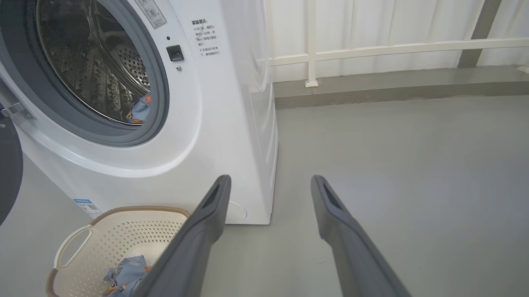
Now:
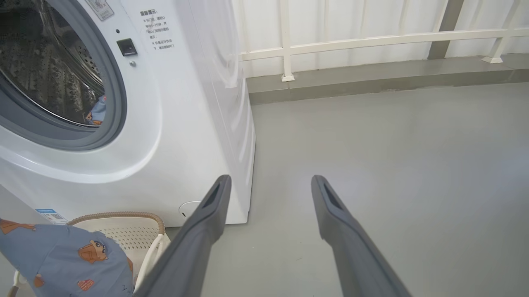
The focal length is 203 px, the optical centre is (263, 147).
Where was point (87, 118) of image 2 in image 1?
[127, 116]
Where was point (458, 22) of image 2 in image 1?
[492, 30]
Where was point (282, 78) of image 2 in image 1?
[306, 84]
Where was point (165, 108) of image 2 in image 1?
[205, 110]
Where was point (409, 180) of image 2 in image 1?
[438, 191]
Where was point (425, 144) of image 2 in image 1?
[454, 154]
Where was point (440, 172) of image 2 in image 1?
[471, 184]
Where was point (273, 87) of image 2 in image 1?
[297, 92]
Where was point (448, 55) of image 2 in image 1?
[479, 64]
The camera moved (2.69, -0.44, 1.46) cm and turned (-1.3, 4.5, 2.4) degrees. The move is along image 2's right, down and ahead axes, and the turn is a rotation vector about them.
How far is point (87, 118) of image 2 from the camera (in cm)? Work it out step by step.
Match in image 1: (127, 116)
Lens distortion: too large to triangulate
Estimated depth ~ 45.9 cm
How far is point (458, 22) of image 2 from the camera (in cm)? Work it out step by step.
Match in image 1: (492, 30)
Lens distortion: too large to triangulate
Estimated depth ~ 93.4 cm
